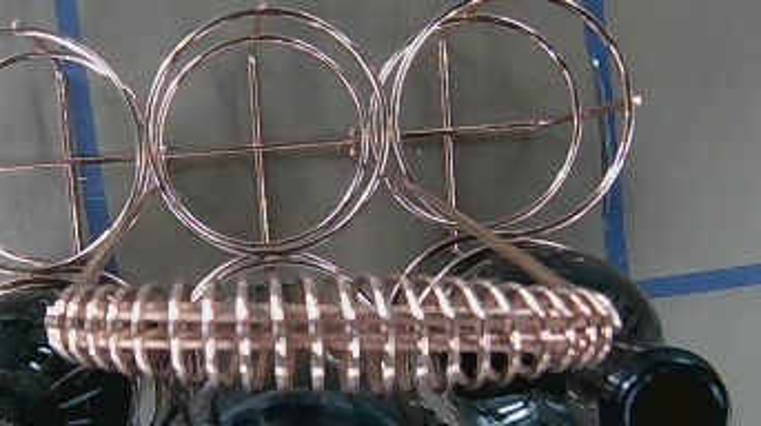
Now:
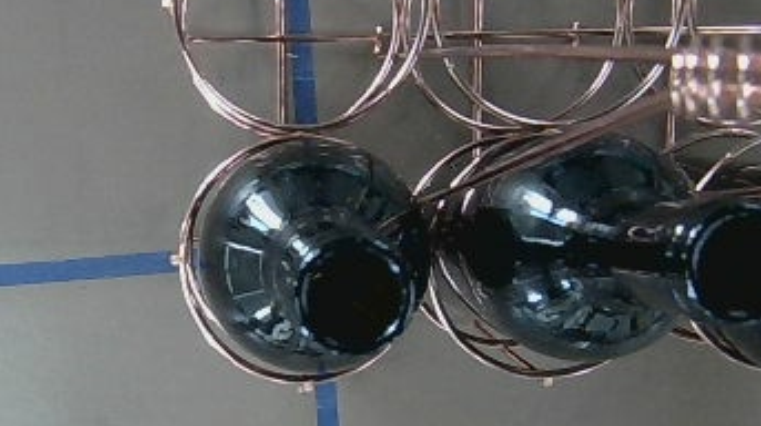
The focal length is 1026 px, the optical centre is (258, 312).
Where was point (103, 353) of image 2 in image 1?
out of view
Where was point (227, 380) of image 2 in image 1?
out of view
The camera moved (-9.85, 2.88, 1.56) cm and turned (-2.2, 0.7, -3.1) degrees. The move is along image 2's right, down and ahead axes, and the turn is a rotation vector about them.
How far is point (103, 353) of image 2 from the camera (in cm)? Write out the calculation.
In image 1: out of view, so can't triangulate
Depth by eye ~ 47.7 cm
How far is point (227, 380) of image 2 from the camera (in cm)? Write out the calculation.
In image 1: out of view, so can't triangulate
Depth by eye ~ 48.0 cm
